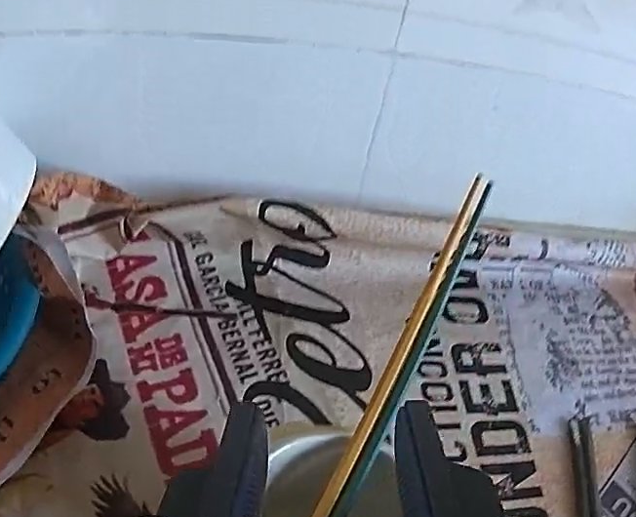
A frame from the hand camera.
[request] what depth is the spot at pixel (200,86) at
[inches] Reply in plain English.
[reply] Relative to the camera, the spot at pixel (200,86) sits at a depth of 13.9 inches.
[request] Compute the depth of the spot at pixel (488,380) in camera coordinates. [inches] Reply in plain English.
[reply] From where the picture was taken, the spot at pixel (488,380) is about 15.6 inches away.
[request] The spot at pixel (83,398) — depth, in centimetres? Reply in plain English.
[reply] The spot at pixel (83,398) is at a depth of 33.8 centimetres.
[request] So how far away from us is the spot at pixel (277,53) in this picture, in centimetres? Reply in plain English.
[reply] The spot at pixel (277,53) has a depth from the camera of 34.3 centimetres.
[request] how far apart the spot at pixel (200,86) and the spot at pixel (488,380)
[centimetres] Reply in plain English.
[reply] The direct distance between the spot at pixel (200,86) and the spot at pixel (488,380) works out to 27.1 centimetres.
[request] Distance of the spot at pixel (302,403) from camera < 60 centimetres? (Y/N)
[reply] Y
